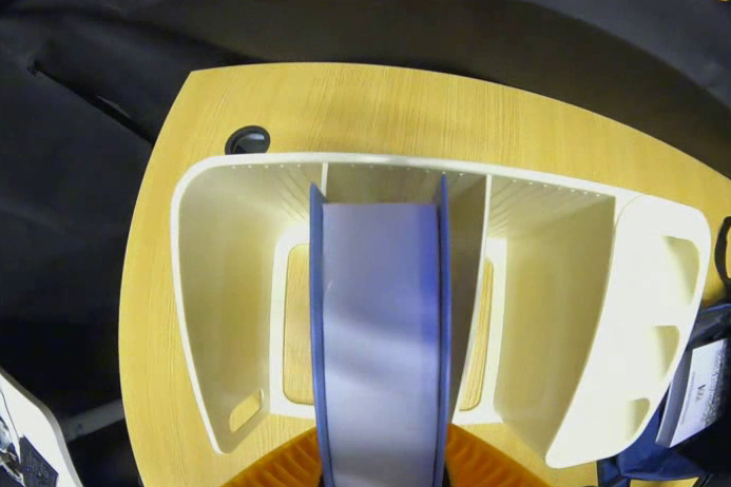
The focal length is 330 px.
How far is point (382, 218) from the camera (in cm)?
9.4
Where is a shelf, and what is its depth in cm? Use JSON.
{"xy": [220, 323], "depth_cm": 20.2}
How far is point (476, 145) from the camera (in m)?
0.322
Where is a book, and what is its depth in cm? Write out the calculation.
Position in the image: (379, 365)
Edges: (313, 379), (448, 379)
Apparent span = 448 - 313 = 135 px
Physical span ≈ 3.9 cm
Distance = focal length × physical span / apparent span = 330 × 3.9 / 135 = 9.5 cm
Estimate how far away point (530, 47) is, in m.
0.242
